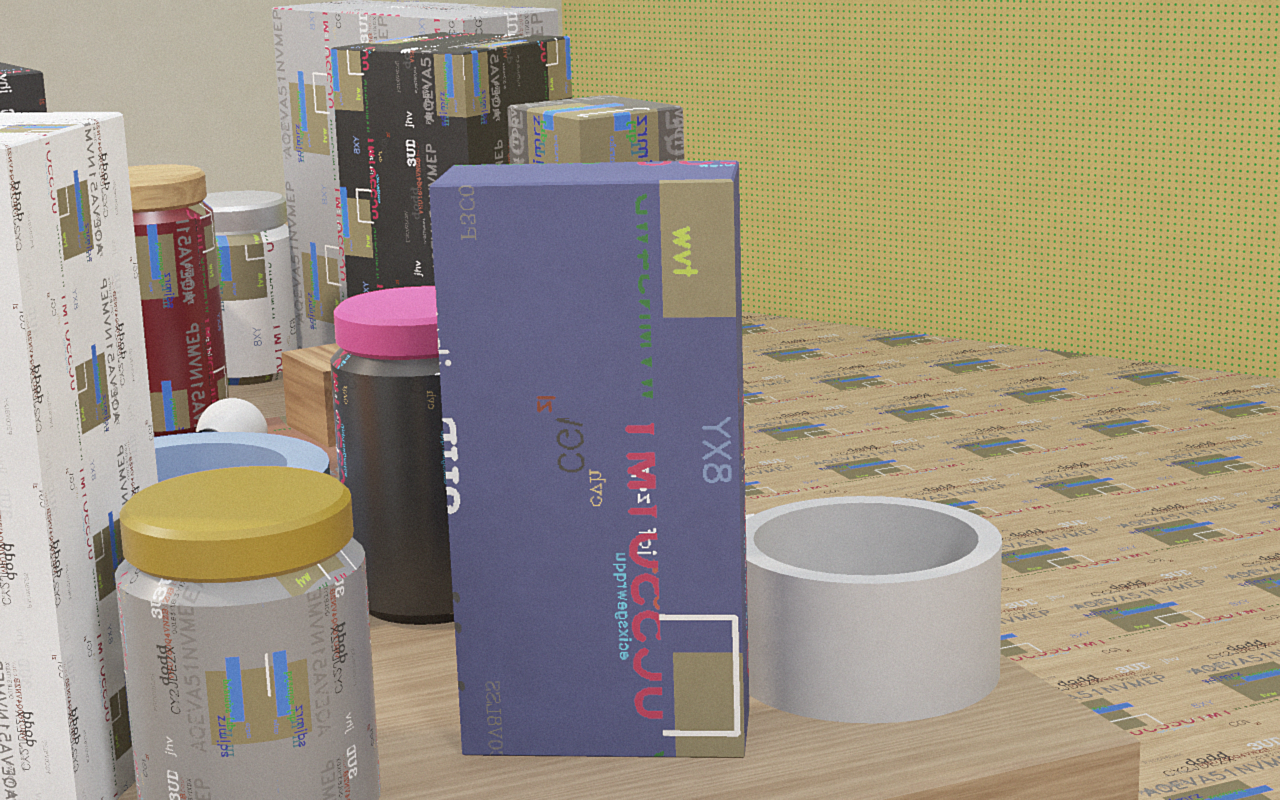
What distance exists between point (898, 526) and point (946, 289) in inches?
144.10

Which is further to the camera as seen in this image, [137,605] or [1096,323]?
[1096,323]

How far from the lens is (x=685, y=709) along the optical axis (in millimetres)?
653

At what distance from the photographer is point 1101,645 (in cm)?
271.1

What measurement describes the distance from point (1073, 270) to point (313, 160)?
3249 mm

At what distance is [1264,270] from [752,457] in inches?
43.41

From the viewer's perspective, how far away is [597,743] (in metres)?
0.659

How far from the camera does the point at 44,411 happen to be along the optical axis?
0.590m

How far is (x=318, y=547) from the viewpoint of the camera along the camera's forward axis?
0.584 metres

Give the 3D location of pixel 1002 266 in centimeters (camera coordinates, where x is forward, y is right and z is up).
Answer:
(426.6, 73.8, 27.2)

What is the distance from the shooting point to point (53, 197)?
0.591 m

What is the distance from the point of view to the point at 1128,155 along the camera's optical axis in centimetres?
405.1

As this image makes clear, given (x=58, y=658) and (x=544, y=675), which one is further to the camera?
(x=544, y=675)

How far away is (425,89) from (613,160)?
8.03 inches

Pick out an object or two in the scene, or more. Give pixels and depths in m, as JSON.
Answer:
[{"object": "box", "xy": [595, 456], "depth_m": 0.634}]

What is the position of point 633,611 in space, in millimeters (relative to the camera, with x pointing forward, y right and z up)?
(646, -2, -65)

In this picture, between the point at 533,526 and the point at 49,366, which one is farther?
the point at 533,526

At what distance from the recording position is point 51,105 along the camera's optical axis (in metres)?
3.668
